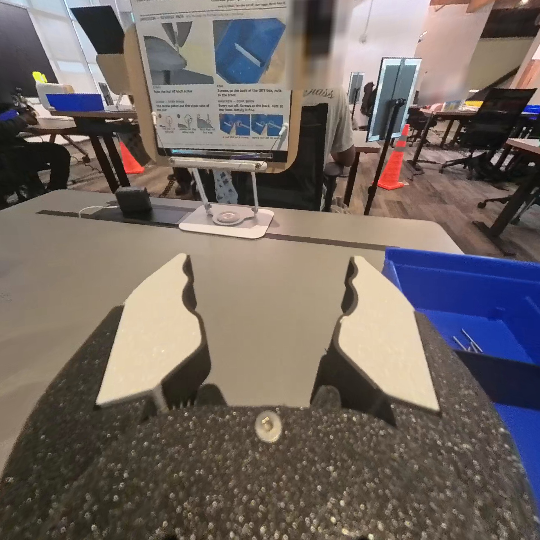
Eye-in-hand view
Could you estimate how far the blue bin at (x=456, y=280) is from the camera in inches?
13.0 inches.
Camera distance of pixel (x=197, y=105) in inches?
17.4 inches.
Quick sanity check: pixel (x=517, y=154) more than 36 inches out from the camera?
Yes.
